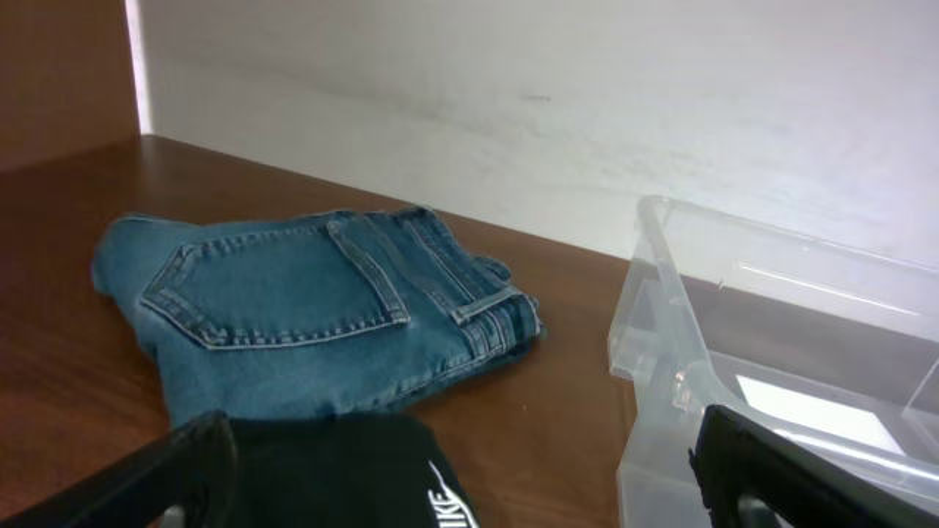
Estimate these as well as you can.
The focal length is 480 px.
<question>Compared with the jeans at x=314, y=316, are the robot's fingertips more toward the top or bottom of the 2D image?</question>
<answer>bottom</answer>
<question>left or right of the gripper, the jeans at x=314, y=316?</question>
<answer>left</answer>
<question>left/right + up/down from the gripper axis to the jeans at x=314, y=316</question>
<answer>0.102 meters left, 0.095 meters down</answer>
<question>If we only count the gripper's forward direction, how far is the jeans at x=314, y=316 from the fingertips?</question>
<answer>0.194 meters</answer>
